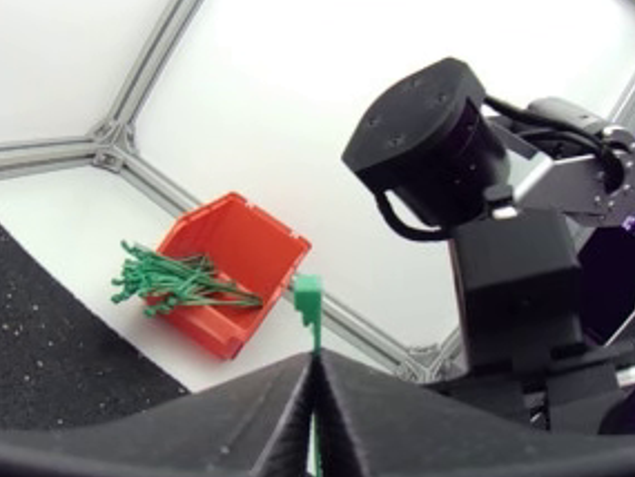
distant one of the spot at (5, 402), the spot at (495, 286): The spot at (5, 402)
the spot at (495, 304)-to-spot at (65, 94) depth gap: 524mm
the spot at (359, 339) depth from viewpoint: 834mm
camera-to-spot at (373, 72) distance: 770mm
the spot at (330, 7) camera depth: 759mm
